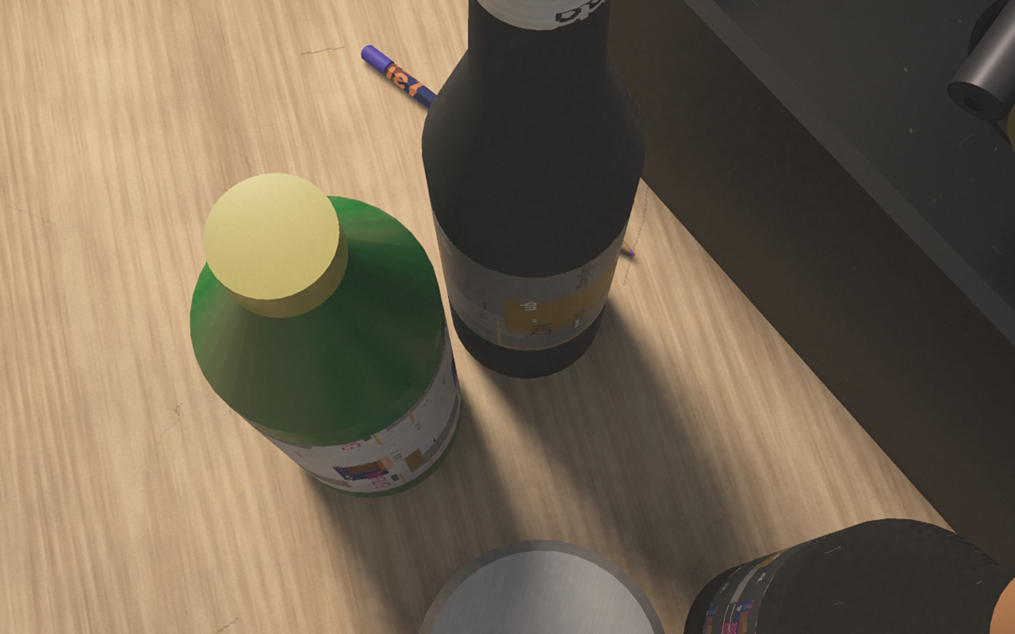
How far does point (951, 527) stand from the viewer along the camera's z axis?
38.0 centimetres

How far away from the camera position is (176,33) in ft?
1.460

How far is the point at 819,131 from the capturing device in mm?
296

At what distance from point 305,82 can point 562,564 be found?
0.231m

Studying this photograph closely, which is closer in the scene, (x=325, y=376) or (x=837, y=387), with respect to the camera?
(x=325, y=376)

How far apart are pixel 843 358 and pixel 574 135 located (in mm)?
177

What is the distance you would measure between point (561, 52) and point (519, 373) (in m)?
0.198

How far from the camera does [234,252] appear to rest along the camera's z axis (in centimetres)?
22.5

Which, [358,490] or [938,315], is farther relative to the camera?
[358,490]

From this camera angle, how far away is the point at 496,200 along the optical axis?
0.255 meters

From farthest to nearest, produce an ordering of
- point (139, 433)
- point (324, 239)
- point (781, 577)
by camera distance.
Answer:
point (139, 433), point (781, 577), point (324, 239)

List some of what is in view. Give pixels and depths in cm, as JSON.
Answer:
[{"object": "bottle", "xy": [327, 334], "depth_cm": 24.7}]

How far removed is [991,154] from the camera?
0.422 m

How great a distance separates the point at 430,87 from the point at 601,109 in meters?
0.210

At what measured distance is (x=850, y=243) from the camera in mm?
315

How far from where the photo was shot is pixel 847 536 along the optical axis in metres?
0.239

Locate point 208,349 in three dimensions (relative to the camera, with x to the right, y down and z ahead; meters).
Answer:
(-0.077, 0.008, 0.265)

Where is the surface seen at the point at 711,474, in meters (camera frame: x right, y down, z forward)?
(0.077, 0.059, 0.386)
